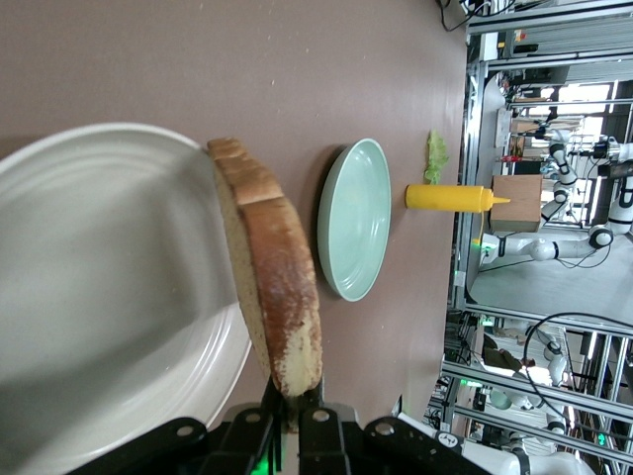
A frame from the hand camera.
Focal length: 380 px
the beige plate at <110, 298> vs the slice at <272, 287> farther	beige plate
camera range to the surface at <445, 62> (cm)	94.8
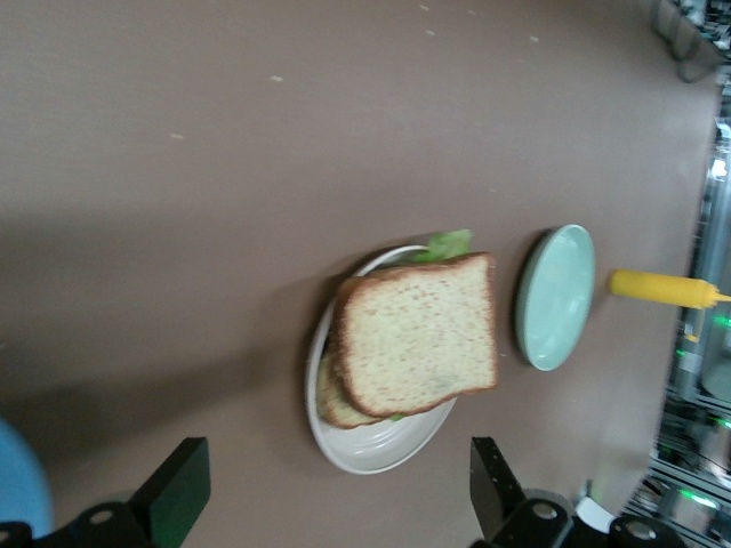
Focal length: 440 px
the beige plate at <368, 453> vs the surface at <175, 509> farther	beige plate at <368, 453>
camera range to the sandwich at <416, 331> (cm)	34.2
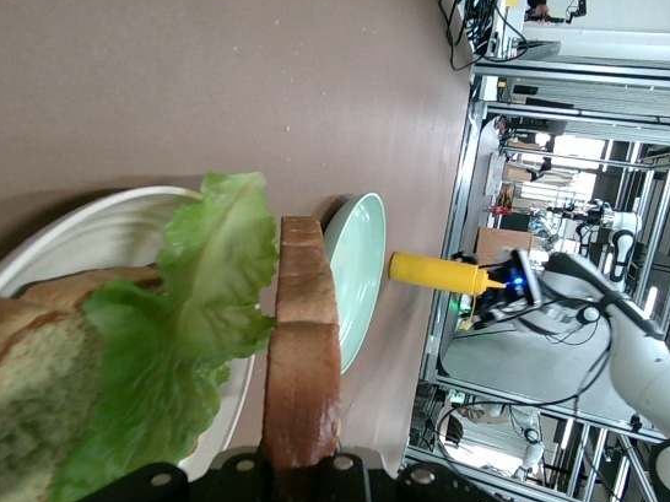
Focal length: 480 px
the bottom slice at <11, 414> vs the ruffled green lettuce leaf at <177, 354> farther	ruffled green lettuce leaf
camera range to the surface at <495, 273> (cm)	77.2
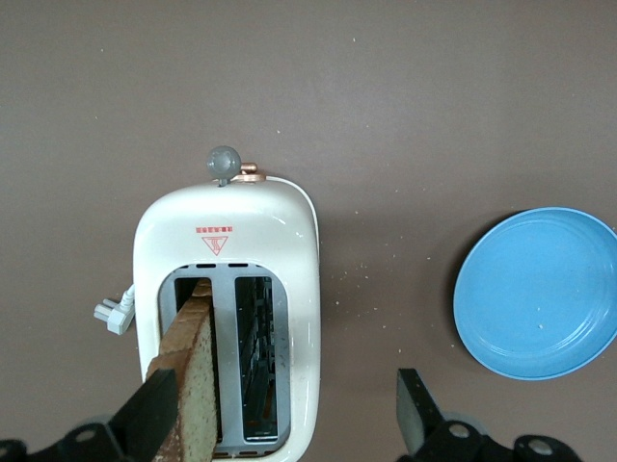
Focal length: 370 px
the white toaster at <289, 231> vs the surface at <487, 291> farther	surface at <487, 291>
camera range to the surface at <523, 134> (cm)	39.6
